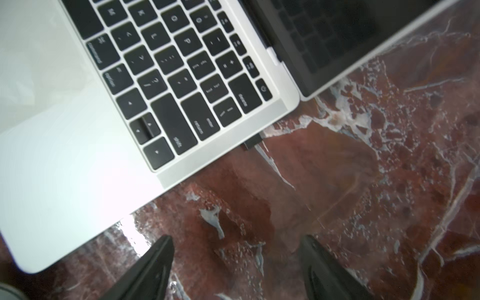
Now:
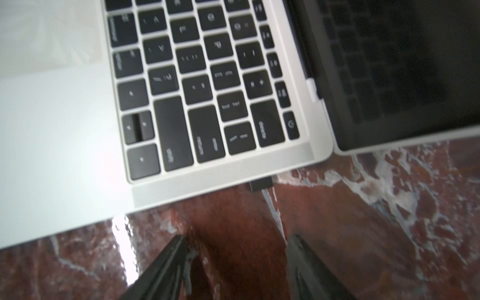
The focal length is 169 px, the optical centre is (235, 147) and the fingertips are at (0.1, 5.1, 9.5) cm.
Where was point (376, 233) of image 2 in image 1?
[345, 150]
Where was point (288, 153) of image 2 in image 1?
[267, 112]
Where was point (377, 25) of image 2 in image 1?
out of view
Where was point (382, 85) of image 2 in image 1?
[326, 35]
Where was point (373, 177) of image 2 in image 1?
[335, 110]
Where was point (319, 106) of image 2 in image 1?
[281, 67]
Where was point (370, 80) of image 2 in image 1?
[316, 34]
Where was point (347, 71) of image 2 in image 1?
[297, 32]
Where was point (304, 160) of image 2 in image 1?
[280, 113]
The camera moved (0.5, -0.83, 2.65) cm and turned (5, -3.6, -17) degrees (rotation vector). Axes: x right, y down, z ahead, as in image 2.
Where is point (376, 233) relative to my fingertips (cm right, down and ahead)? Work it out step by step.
In image 1: (345, 150)
Lens distortion: small, but non-square pixels can throw off triangulation
Depth ≈ 10.8 cm
Right of the camera ≈ 9.0 cm
Down from the camera ≈ 5.1 cm
Offset = (right, down, depth) − fingertips = (9.0, 5.1, 10.8) − (0.1, 5.1, 9.5) = (8.9, 0.0, 1.3) cm
If I closed now, would that point be between the fingertips? no
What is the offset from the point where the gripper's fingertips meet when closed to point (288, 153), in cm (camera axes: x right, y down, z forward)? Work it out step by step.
In image 1: (267, 112)
Lens distortion: small, but non-square pixels can throw off triangulation
Depth ≈ 10.2 cm
Right of the camera = (x − centre x) × depth / focal length = (288 − 235) × 10.2 / 169 = 3.2 cm
Down from the camera = (y − centre y) × depth / focal length = (153 − 147) × 10.2 / 169 = 0.4 cm
Offset = (right, down, depth) − fingertips = (3.2, 0.4, 10.2) − (0.1, 5.1, 9.5) = (3.1, -4.7, 0.7) cm
If I closed now, would that point be between the fingertips? no
